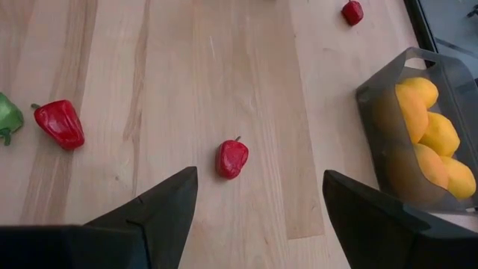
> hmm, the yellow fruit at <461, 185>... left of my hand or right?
right
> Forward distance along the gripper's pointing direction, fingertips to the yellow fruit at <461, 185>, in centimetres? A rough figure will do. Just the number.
16
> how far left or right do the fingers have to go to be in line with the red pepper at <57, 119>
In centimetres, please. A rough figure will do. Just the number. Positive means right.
-14
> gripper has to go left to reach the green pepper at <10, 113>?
Yes.
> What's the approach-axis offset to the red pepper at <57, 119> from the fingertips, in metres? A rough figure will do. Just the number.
0.07
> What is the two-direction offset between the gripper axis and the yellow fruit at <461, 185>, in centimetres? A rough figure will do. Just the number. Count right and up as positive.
26, -11
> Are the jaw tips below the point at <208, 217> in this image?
No.
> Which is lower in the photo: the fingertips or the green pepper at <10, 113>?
The fingertips.
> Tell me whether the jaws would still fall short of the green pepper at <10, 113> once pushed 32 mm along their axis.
Yes.
